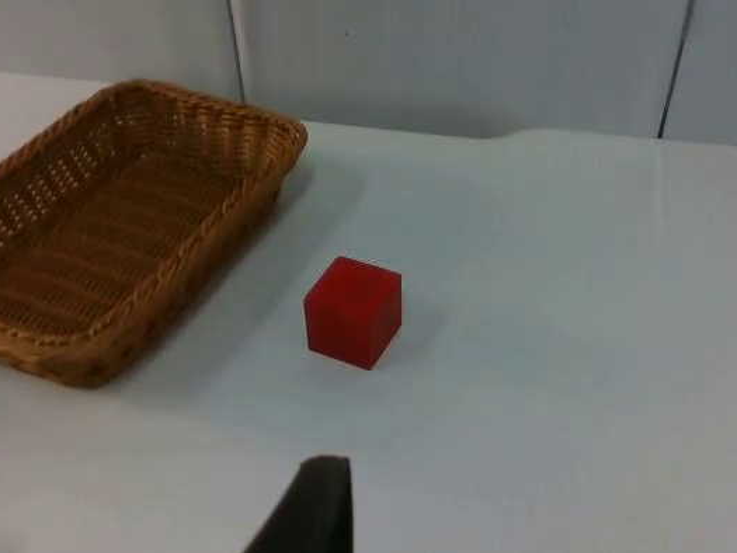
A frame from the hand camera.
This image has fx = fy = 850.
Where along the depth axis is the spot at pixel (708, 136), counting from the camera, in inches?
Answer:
29.8 in.
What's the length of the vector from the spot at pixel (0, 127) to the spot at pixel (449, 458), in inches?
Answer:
21.6 in.
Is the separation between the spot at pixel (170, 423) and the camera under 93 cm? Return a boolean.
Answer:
True
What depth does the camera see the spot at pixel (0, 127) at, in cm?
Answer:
81.3 cm.
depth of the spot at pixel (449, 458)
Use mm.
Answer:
517 mm.
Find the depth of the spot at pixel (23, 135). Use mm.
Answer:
801 mm.
